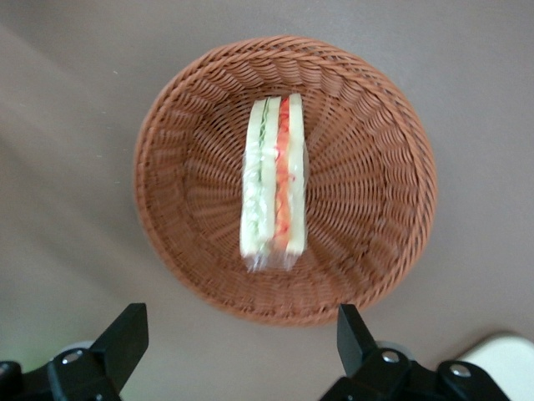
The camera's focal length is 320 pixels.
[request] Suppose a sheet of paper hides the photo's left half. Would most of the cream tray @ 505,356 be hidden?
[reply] No.
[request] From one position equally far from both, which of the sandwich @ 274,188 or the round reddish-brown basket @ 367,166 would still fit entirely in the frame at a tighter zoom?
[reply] The sandwich.
